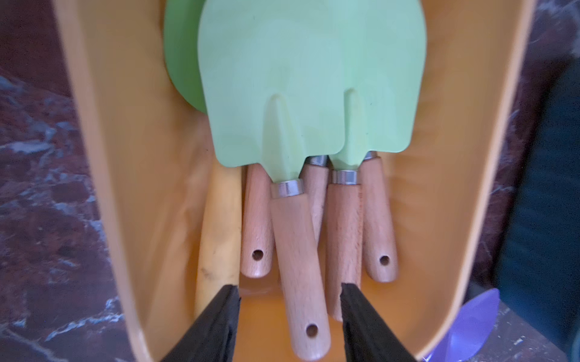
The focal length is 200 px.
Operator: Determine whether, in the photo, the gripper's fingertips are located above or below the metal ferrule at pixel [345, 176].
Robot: below
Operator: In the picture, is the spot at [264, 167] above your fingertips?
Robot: yes
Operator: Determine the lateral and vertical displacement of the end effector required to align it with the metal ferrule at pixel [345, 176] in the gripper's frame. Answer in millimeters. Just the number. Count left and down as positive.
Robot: (-34, -34)
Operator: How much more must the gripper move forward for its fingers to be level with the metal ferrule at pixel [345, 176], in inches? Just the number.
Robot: 1.9
